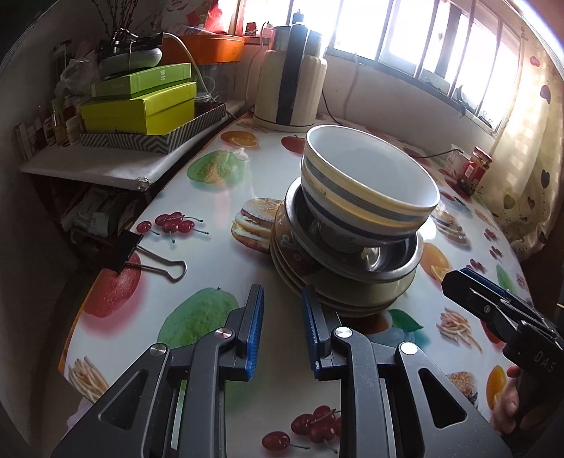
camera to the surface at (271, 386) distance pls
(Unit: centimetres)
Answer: 13
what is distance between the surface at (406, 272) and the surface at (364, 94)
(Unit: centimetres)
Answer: 62
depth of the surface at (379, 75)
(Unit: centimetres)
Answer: 46
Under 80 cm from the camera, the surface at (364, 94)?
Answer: Yes
